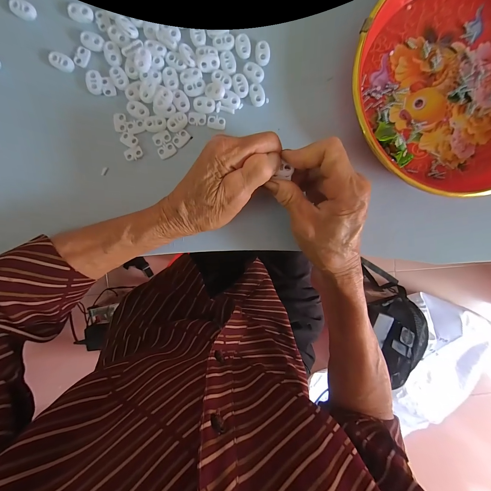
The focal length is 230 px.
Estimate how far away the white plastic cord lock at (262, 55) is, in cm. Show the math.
Endpoints: (262, 40), (262, 66)
Physical size ≈ 2.6 cm
Size in pixels = 66 - 40 = 26 px
Distance = focal length × physical size / size in pixels = 230 × 2.6 / 26 = 23.0 cm
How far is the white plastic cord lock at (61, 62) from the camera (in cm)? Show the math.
Endpoints: (48, 55), (74, 68)
Physical size ≈ 2.8 cm
Size in pixels = √((74 - 48)² + (68 - 55)²) = 29 px
Distance = focal length × physical size / size in pixels = 230 × 2.8 / 29 = 22.2 cm
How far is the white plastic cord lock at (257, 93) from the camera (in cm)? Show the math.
Endpoints: (255, 83), (258, 107)
Physical size ≈ 2.5 cm
Size in pixels = √((258 - 255)² + (107 - 83)²) = 24 px
Distance = focal length × physical size / size in pixels = 230 × 2.5 / 24 = 24.0 cm
